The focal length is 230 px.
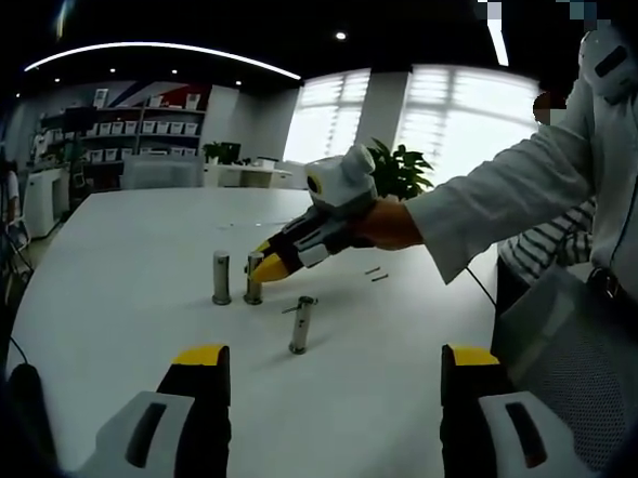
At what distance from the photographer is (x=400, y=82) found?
8.041ft

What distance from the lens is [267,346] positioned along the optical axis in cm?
20.9

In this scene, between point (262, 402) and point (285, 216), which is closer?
point (262, 402)

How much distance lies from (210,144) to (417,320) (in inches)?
139.50

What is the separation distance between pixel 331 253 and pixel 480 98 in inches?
114.93

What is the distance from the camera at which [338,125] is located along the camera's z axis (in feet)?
11.038

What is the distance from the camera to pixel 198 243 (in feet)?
1.330

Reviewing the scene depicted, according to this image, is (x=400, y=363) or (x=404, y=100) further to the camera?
(x=404, y=100)

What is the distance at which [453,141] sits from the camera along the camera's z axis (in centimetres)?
214.0

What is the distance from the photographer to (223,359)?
87mm

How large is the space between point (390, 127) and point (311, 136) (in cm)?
161.5

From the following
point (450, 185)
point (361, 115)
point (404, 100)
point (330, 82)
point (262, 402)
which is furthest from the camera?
point (330, 82)

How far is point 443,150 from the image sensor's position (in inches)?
88.25

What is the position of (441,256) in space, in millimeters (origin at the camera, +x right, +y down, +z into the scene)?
(149, 21, 250)

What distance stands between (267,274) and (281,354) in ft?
0.298

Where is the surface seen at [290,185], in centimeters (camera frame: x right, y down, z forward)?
(-46.1, -87.3, 364.1)

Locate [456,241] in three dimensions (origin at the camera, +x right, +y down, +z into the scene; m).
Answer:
(0.165, 0.002, 0.241)

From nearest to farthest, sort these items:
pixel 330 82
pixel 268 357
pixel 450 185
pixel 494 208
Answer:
pixel 268 357 < pixel 494 208 < pixel 450 185 < pixel 330 82

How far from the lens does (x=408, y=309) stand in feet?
1.069

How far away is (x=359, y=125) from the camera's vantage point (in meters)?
3.002

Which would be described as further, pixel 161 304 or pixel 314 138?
pixel 314 138

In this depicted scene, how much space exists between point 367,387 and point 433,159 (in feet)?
9.029

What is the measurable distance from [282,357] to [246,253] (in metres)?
0.250
